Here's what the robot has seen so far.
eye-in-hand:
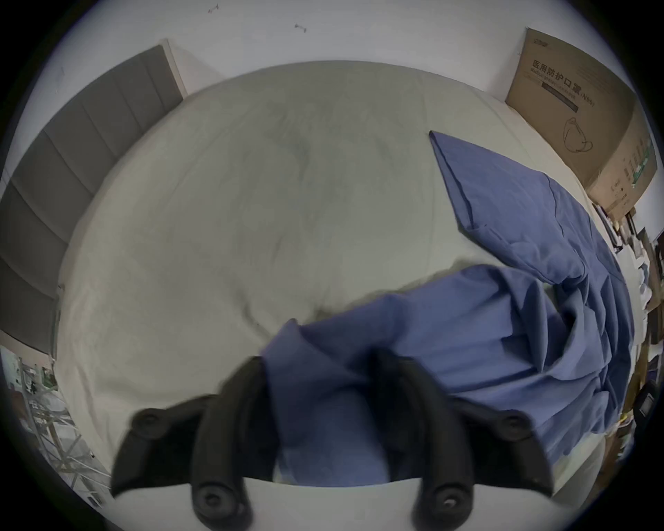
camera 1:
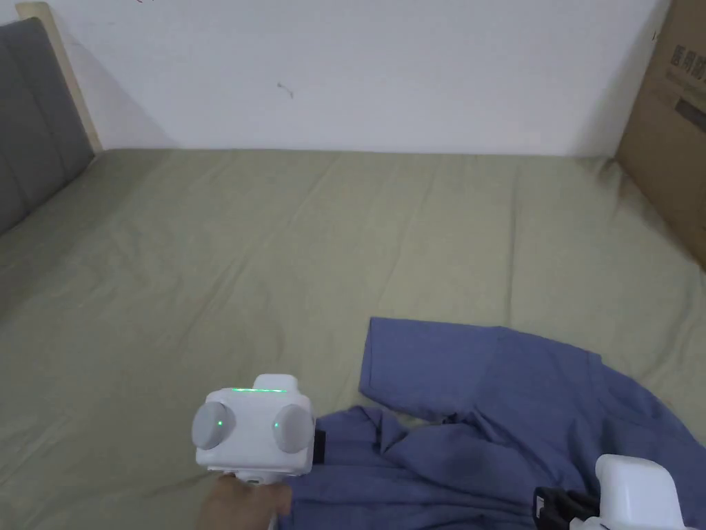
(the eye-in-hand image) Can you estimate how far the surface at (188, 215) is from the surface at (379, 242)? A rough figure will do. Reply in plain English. The distance is about 17 cm.
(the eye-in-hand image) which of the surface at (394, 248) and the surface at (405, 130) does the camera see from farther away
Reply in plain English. The surface at (405, 130) is the farther one.
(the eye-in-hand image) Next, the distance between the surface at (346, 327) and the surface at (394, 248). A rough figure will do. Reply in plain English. Best guess: 6 cm.
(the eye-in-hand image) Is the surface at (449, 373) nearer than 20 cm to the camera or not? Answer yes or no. yes
